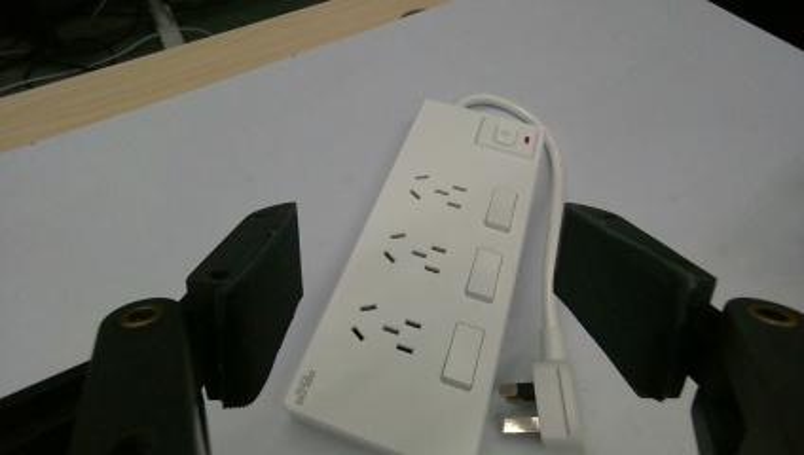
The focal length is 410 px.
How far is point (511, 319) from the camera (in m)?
0.222
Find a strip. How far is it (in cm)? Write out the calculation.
Pixel: (418, 275)
Endpoints: (349, 261), (511, 300)
Size in the image = √((511 − 349)² + (300 − 261)²) = 167 px
Actual size ≈ 8.4 cm
Distance = focal length × actual size ÷ size in the image = 410 × 8.4 ÷ 167 = 20.6 cm
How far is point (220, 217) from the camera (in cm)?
25.9
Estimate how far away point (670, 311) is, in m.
0.074
